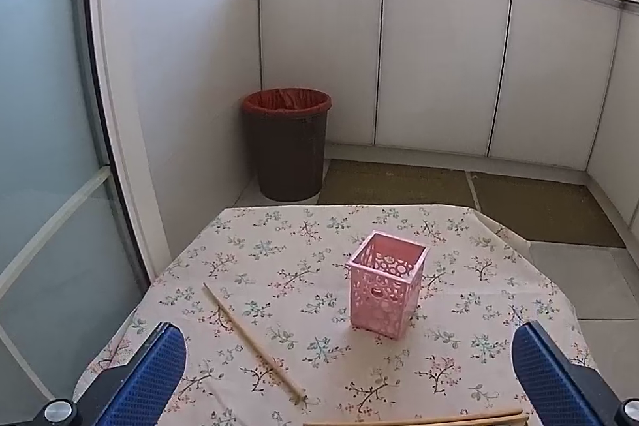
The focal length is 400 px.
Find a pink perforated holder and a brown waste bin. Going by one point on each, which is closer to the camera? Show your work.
Pink perforated holder: pixel (392, 294), depth: about 43.9 cm
Brown waste bin: pixel (284, 120), depth: about 107.7 cm
Depths: 43.9 < 107.7
Answer: pink perforated holder
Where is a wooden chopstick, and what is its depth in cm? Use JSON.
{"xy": [258, 349], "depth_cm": 45.6}
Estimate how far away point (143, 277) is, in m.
0.552
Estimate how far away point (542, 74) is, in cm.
117.5
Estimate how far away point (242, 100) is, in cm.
117.4
